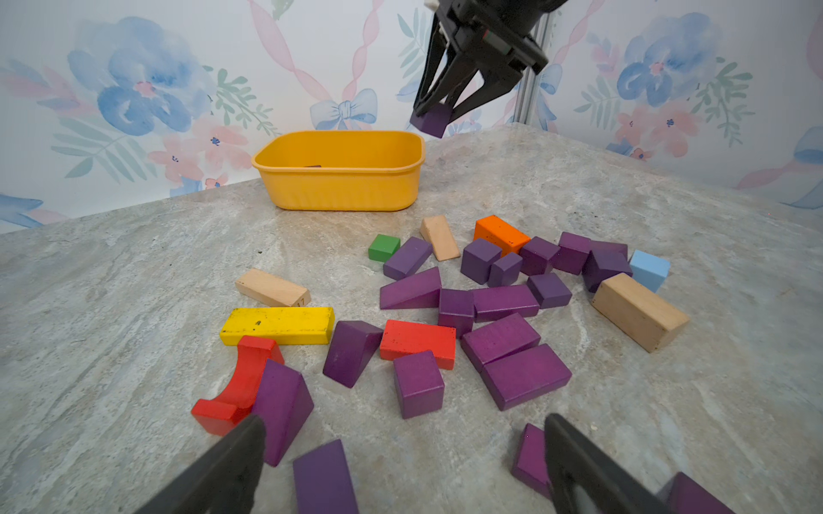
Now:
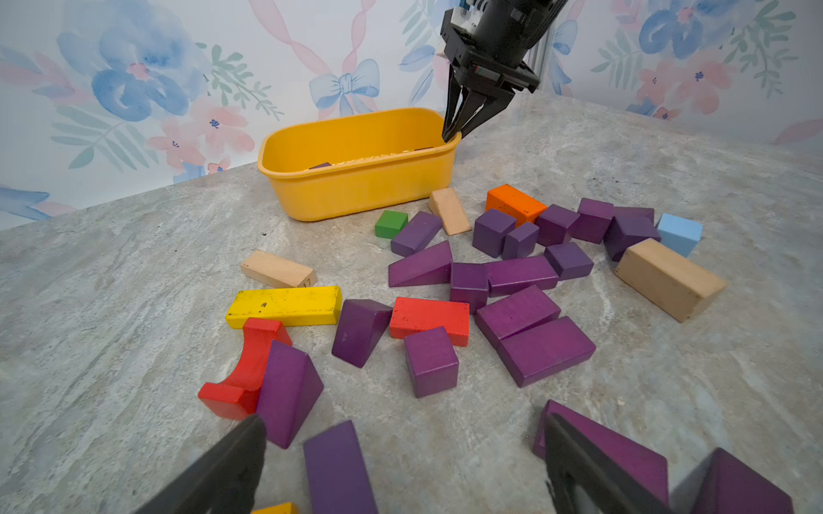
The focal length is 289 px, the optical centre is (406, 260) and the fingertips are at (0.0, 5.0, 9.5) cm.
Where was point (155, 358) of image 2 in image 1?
[146, 372]
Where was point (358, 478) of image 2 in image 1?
[346, 495]
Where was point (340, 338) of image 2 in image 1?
[332, 358]
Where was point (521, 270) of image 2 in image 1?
[505, 297]
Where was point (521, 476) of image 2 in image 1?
[500, 497]
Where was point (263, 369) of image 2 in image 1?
[256, 387]
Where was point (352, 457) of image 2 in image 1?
[340, 474]
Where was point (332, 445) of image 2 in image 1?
[322, 462]
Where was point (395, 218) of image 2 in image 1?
[388, 242]
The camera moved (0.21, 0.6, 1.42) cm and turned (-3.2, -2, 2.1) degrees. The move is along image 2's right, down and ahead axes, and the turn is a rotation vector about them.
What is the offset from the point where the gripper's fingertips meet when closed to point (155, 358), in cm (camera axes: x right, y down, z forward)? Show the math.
Same point in image 1: (146, 372)
Lens distortion: small
Corrected for the turn = (146, 372) rotated by (3.2, 2, -2.1) degrees = (172, 360)
Disparity in x = 172 - 155 = 17 px
Pixels from centre = 172 - 406 = -234 px
Depth = (focal length × move right - pixels from centre × move ahead) / disparity = (289 × 0.21 - (-234) × 1.42) / 17 = (60.69 - (-332.28)) / 17 = 392.97 / 17 = 23.1 cm
Right of the camera ≈ -20.1 cm
Down from the camera ≈ 7.3 cm
Offset = (right, down, depth) - fingertips = (-20.1, 7.3, 23.1) - (0.0, 5.0, 9.5) = (-20.1, 2.3, 13.6) cm
Between the fingers? no
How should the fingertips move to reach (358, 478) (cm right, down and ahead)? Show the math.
Same point in image 1: (346, 495)
Lens distortion: small
Corrected for the turn = (346, 495) rotated by (3.2, 2, -2.1) degrees = (367, 470)
Disparity in x = 367 - 358 = 9 px, too small to triangulate
Estimated depth ≈ 15.0 cm
Right of the camera ≈ -2.4 cm
Down from the camera ≈ 10.6 cm
Offset = (right, down, depth) - fingertips = (-2.4, 10.6, 15.0) - (0.0, 5.0, 9.5) = (-2.4, 5.6, 5.5) cm
Between the fingers? no
